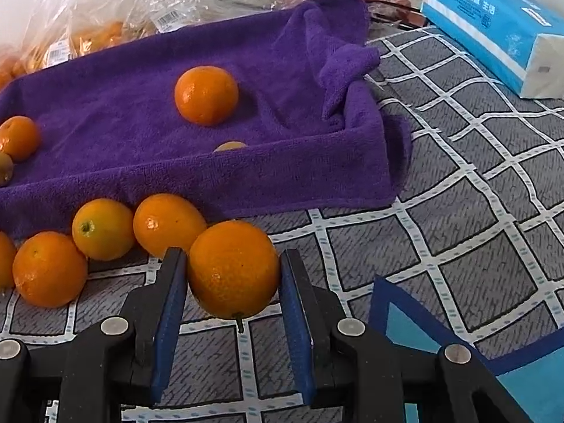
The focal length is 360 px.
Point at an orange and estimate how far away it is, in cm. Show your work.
Location: (233, 275)
Edges: (187, 269), (279, 269)
Size in the image = 279 - 187 = 92 px
True size ≈ 2.9 cm
Depth = focal length × true size / size in the image = 360 × 2.9 / 92 = 11.3 cm
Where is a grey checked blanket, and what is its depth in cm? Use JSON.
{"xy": [518, 191], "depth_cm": 14.1}
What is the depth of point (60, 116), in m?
0.31
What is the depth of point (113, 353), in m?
0.07
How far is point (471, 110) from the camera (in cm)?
19.2
